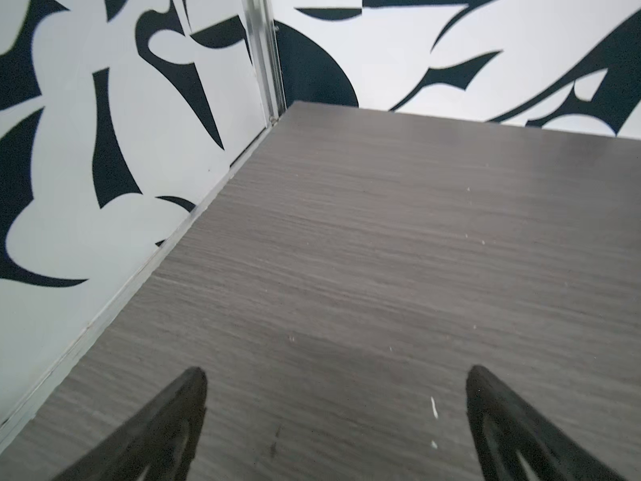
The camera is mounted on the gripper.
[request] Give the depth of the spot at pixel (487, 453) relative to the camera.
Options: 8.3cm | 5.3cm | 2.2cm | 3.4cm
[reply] 8.3cm
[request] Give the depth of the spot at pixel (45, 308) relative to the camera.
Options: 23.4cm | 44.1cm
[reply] 23.4cm
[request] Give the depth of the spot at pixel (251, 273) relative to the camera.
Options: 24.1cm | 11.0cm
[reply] 24.1cm
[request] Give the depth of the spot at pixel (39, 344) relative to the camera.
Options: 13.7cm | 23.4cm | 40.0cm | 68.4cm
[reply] 23.4cm
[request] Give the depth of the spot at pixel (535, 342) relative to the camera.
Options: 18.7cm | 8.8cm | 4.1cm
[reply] 18.7cm
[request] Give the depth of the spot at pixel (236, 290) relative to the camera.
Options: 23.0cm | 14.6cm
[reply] 23.0cm
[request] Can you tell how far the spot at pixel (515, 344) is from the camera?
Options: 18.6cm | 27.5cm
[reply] 18.6cm
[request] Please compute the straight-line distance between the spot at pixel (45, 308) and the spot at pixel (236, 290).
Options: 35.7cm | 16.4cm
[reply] 16.4cm
